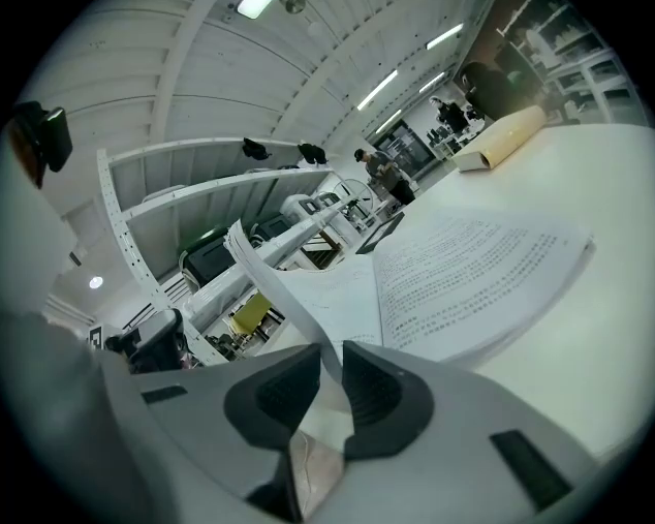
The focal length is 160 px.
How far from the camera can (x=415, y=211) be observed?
367 mm

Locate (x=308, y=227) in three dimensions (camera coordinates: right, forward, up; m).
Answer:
(-0.106, 0.854, 0.190)

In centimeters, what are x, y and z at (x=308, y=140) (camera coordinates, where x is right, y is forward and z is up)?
(-43.2, 294.0, 269.4)

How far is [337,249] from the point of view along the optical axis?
491.3cm

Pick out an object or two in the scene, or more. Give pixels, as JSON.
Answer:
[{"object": "page", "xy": [277, 282]}]

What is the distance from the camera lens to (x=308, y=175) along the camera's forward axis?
4.247ft

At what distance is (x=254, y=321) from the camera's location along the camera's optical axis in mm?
1934

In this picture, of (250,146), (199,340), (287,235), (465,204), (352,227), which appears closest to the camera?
(465,204)

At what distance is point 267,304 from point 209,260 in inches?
69.18

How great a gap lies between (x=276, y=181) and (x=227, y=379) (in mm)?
1192

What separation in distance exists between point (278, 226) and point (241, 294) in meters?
0.517

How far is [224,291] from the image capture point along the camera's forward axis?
0.451 m

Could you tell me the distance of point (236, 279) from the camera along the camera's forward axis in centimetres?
47.6

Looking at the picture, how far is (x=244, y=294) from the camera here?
0.988m

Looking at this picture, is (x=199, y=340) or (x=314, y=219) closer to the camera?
(x=199, y=340)

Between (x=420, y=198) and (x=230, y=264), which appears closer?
(x=420, y=198)

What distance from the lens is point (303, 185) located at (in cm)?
142.1

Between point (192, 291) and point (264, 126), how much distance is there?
261.8cm
